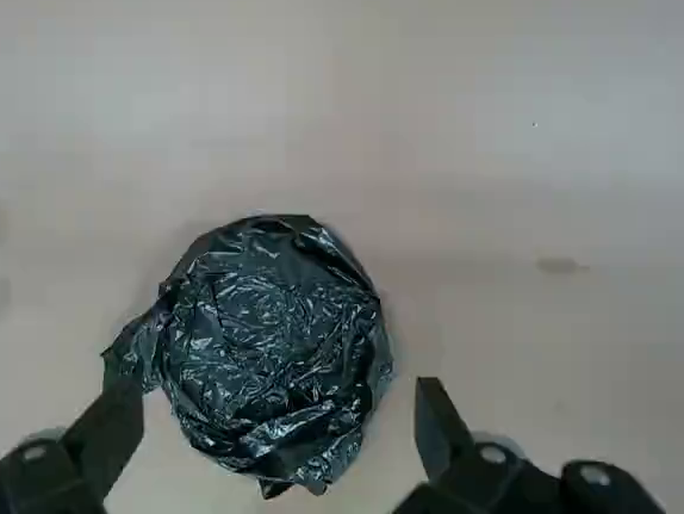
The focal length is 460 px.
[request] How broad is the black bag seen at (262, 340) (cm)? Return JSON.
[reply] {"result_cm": 31.7}
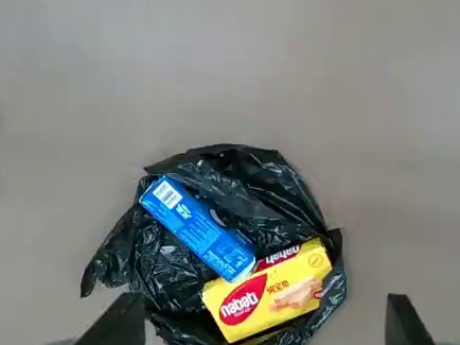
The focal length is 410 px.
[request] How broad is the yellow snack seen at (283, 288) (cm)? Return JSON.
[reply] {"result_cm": 10.4}
